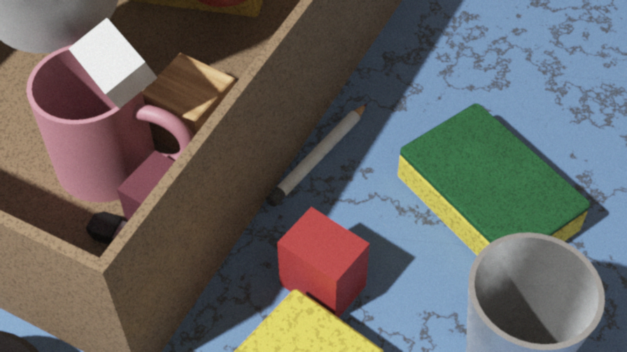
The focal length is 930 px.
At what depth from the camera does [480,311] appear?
0.458m

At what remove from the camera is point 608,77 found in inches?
26.65

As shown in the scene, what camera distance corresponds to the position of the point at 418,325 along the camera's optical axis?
0.557 meters

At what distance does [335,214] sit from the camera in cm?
60.5

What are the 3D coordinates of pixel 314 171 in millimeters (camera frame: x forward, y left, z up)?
(626, -1, 3)

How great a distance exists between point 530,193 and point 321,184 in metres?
0.136

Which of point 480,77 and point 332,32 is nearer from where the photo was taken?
point 332,32

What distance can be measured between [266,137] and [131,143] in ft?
0.279

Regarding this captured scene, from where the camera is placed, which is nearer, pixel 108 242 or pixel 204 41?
pixel 108 242

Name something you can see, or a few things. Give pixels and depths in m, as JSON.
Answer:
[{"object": "sponge", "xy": [488, 181], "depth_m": 0.584}, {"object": "pen", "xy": [314, 157], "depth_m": 0.623}, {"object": "block", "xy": [113, 63], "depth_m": 0.544}, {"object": "plug", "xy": [105, 227], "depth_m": 0.583}]

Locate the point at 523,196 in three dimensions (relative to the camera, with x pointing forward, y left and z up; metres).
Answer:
(0.577, -0.130, -0.013)

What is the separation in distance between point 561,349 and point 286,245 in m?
0.166

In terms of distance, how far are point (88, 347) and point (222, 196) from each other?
4.56 inches

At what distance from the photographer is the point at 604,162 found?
0.630m

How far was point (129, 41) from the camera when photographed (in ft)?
2.285

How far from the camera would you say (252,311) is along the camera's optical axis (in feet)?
1.846

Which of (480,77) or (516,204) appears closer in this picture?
(516,204)

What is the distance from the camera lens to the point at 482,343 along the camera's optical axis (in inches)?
18.71
